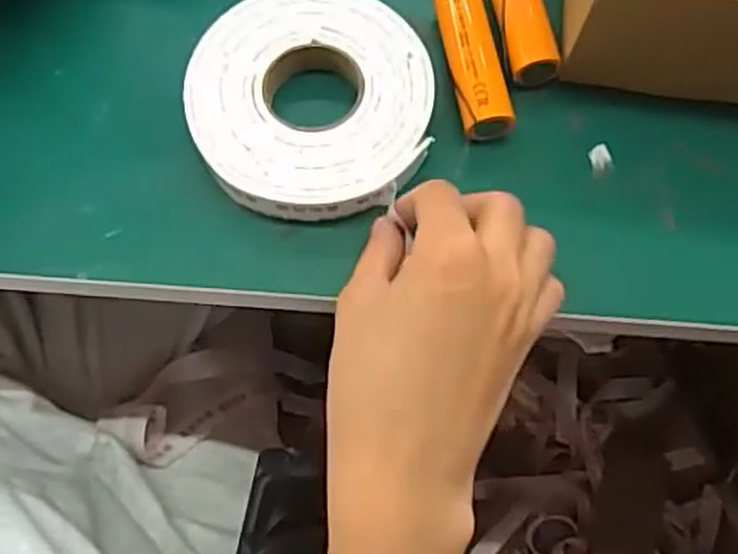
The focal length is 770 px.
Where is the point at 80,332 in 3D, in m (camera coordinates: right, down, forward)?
(-0.189, 0.035, 0.499)

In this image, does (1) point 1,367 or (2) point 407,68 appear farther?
(1) point 1,367

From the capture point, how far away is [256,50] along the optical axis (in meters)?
0.331

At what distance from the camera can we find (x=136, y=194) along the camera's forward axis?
1.082 ft

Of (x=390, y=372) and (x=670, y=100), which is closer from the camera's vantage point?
(x=390, y=372)

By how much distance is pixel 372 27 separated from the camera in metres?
0.335

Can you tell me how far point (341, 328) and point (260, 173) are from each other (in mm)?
85

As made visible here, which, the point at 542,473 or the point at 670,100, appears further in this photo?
the point at 542,473

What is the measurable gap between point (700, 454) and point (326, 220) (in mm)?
632

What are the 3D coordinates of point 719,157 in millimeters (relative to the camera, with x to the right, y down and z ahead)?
(151, -52, 335)

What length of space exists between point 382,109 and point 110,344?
0.278 m

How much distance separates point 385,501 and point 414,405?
0.097ft

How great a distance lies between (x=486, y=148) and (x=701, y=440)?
598 mm

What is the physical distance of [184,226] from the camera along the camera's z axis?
0.327 metres

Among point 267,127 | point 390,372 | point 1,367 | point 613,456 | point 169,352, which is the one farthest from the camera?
point 613,456

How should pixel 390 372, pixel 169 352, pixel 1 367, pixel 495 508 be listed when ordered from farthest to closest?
pixel 495 508
pixel 169 352
pixel 1 367
pixel 390 372

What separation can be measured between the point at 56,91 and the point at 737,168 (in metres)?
0.304

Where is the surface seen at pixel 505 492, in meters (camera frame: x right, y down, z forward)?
(0.130, 0.205, 0.769)

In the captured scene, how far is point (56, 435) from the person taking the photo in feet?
1.460

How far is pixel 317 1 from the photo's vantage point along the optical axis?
1.112ft

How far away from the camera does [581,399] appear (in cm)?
79.7

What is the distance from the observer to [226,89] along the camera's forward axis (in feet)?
1.077

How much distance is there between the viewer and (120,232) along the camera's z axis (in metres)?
0.325
